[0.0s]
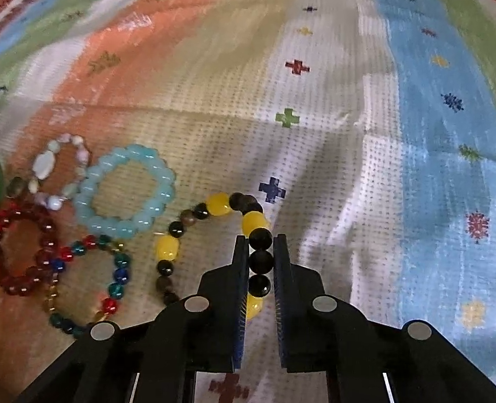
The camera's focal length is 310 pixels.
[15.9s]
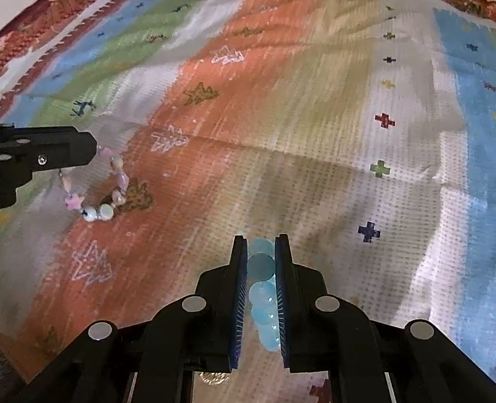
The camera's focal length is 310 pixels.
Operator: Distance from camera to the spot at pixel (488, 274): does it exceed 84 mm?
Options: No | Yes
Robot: Yes
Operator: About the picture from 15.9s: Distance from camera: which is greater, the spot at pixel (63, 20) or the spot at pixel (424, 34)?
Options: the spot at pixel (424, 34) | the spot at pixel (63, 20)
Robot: the spot at pixel (63, 20)
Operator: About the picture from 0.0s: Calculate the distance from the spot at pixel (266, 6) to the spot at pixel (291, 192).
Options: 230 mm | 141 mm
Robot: 230 mm
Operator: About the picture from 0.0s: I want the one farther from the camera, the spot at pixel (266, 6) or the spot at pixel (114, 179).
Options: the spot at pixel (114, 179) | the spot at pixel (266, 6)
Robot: the spot at pixel (266, 6)
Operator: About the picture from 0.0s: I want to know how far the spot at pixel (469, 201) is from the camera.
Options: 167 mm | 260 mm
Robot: 167 mm
